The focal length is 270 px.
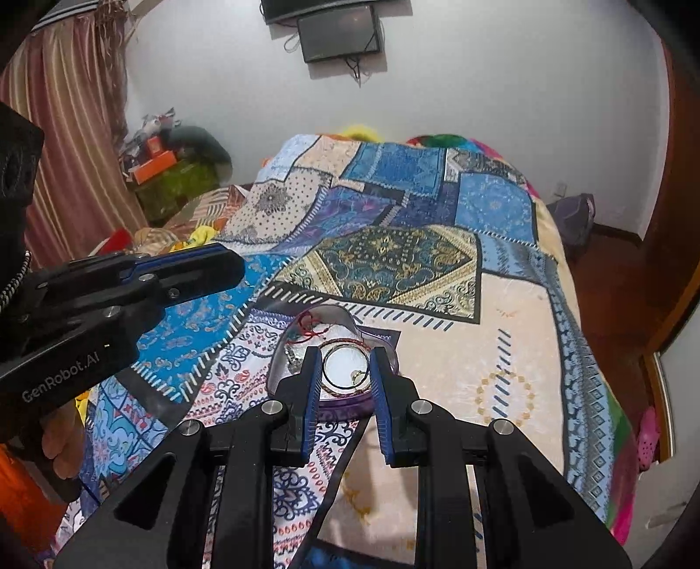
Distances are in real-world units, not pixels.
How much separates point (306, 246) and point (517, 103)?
1.387 meters

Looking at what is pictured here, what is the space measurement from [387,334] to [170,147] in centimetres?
167.2

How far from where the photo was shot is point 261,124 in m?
1.372

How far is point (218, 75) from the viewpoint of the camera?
1.154 metres

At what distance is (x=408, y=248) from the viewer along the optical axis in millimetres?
319

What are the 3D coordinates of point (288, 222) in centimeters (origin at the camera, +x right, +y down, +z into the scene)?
(-11.5, -15.0, 58.5)

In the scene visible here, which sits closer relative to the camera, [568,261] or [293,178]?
[293,178]

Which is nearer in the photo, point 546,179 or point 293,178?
point 293,178

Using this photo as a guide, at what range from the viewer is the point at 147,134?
116.8 centimetres

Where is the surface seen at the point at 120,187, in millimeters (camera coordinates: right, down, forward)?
(-1489, -686, 1276)

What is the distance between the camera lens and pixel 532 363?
190 mm

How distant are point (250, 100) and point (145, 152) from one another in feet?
2.286

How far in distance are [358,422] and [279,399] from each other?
0.124 metres

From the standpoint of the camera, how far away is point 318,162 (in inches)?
26.43

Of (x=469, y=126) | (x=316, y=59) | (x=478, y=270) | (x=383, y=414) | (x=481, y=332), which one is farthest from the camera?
(x=469, y=126)

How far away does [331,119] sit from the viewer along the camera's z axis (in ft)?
4.181

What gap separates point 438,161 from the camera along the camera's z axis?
0.634 metres
